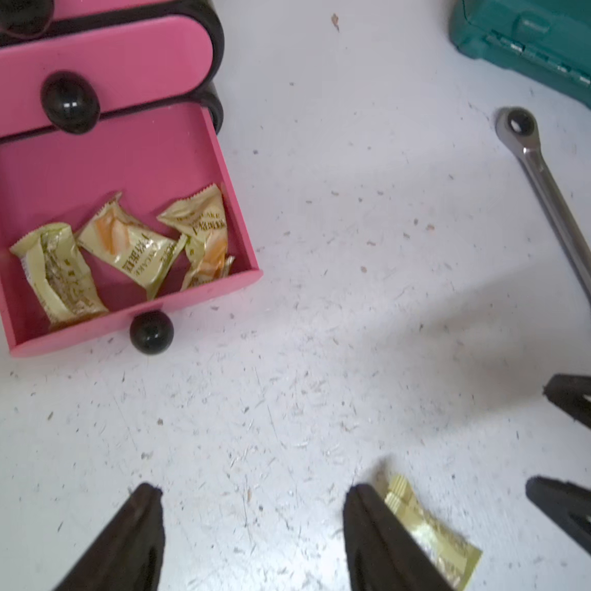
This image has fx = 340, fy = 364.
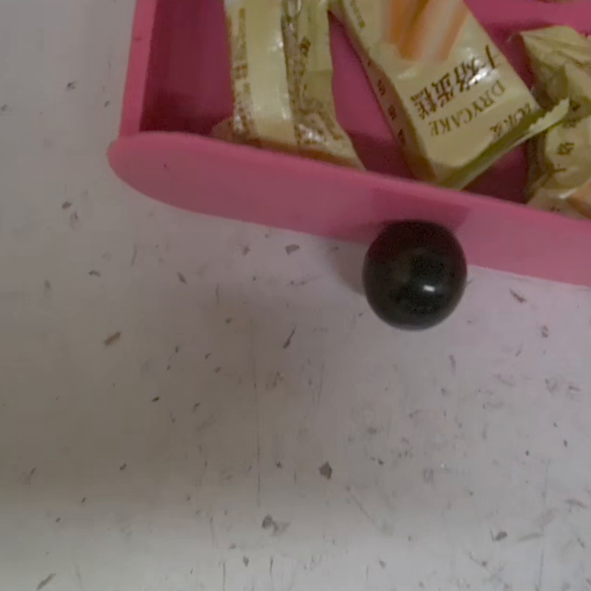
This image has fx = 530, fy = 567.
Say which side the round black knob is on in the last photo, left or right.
right
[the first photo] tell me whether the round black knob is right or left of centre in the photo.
left
